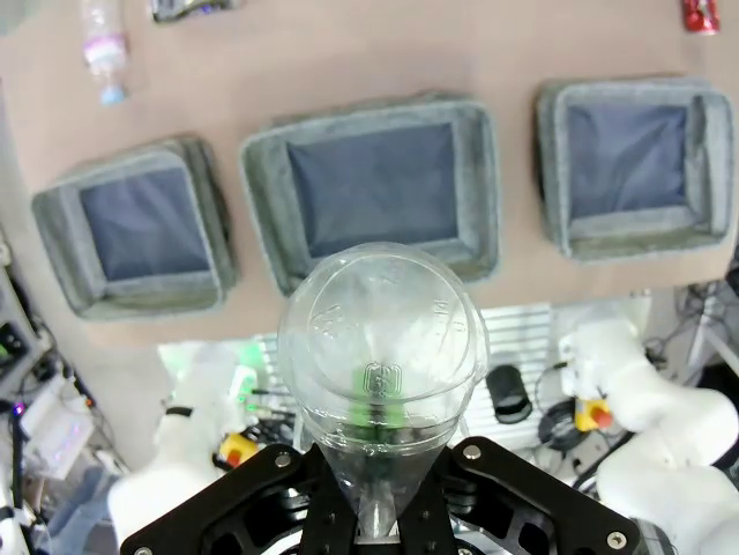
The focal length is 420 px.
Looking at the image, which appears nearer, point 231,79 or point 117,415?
point 231,79

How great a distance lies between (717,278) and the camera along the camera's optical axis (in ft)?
1.906

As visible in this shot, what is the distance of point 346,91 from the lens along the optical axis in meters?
0.478

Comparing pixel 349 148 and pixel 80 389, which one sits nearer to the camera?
pixel 349 148

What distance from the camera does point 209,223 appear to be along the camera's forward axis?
0.499 meters

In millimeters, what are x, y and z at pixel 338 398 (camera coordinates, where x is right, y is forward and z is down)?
(-7, 100, 27)

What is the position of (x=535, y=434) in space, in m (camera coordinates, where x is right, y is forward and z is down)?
(0.421, 0.963, 0.366)

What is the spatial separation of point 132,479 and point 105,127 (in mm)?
544

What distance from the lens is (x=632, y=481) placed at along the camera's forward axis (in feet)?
1.450

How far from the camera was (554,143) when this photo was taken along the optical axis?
43.7 centimetres

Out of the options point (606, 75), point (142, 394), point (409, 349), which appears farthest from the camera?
point (142, 394)

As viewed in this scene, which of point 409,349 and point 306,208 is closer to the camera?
point 409,349

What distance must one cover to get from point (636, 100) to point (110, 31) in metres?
0.695

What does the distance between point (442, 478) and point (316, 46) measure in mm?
496

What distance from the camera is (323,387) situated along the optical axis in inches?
4.02

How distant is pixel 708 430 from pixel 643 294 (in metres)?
0.359

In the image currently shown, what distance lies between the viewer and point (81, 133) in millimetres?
497

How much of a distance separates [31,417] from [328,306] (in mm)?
2548

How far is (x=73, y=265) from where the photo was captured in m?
0.560

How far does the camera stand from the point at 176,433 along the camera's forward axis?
65.1 cm

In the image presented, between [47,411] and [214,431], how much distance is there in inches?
76.42

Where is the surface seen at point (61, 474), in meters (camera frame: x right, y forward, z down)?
(-1.764, 1.811, 1.077)

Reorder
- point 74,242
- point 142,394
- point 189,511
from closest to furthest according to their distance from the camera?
point 189,511, point 74,242, point 142,394
